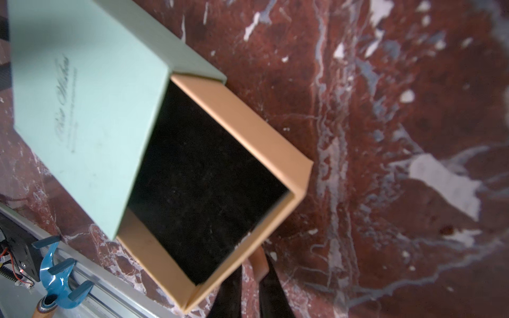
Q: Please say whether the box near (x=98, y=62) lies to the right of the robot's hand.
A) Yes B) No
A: B
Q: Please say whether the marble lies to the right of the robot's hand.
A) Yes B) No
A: A
